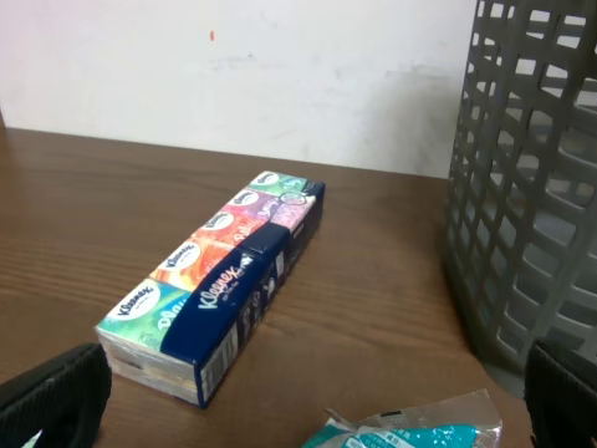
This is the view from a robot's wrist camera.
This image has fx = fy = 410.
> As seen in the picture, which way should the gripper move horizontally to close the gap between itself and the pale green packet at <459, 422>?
Right.
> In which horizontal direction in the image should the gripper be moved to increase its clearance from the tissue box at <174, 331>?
Right.
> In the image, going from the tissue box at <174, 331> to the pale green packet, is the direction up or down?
Down.
